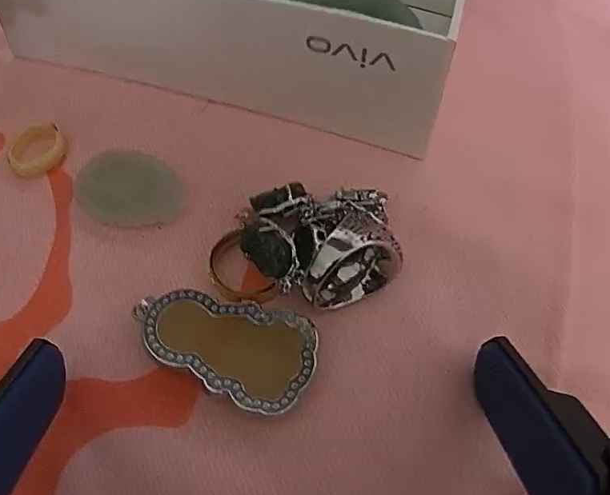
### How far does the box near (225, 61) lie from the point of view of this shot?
approximately 14.9 cm

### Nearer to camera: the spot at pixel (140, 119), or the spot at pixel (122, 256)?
the spot at pixel (122, 256)

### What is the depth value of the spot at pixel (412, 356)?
approximately 12.0 cm

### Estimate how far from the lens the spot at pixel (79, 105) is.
approximately 16.7 cm

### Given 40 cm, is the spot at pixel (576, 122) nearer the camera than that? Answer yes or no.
yes

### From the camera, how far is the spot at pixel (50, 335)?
approximately 12.0 cm

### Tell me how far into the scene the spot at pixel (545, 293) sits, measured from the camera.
approximately 12.9 cm

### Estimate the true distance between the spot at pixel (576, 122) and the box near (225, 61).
approximately 13.3 cm

